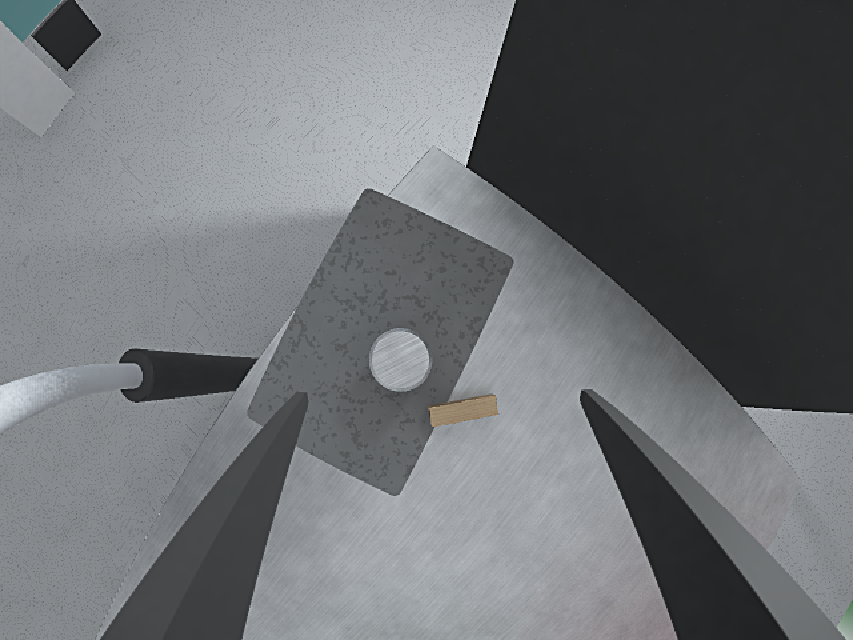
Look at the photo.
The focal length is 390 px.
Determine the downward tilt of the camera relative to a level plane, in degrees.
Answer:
83
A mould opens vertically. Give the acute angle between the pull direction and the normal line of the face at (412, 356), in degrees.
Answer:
0
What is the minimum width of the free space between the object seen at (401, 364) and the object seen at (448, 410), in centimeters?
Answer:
3.7
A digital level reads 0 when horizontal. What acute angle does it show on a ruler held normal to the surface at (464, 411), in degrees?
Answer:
90
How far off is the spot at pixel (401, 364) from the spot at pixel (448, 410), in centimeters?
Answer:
12.0
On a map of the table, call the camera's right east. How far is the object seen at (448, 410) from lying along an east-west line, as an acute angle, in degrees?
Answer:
10
